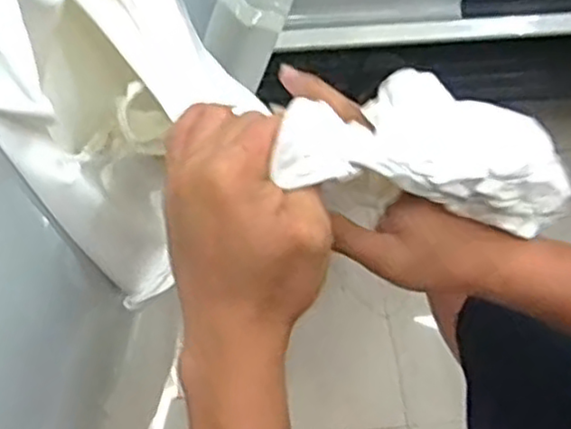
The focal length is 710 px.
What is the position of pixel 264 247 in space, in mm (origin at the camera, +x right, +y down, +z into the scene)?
(-10, 15, 319)

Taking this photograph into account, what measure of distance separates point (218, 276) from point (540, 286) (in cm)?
22.8

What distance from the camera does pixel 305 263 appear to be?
1.082 ft

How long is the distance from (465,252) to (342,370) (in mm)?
1016

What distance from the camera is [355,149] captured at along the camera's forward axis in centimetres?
36.4

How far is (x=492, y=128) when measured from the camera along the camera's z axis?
453 millimetres

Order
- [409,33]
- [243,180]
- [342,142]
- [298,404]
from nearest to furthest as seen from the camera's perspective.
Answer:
1. [243,180]
2. [342,142]
3. [409,33]
4. [298,404]

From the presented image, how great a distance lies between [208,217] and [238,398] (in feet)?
0.281

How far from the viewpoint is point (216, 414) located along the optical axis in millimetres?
333

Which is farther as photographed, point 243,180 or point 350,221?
point 350,221

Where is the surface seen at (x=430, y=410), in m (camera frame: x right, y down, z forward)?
(0.291, 0.393, 1.416)

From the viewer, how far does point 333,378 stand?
142.3 cm

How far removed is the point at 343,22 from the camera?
116.4cm

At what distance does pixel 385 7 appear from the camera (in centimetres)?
118.5

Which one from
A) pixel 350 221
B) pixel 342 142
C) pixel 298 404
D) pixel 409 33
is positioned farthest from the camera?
pixel 298 404

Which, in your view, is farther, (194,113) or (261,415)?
(194,113)

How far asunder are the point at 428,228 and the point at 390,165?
0.324 feet

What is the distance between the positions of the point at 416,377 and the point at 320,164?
117.5 cm

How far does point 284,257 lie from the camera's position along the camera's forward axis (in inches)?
12.68

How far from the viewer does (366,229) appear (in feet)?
1.469

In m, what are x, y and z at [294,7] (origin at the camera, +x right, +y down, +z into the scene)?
(0.014, -0.322, 1.114)

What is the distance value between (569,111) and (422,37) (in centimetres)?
71.1

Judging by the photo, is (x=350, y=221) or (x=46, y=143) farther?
(x=350, y=221)
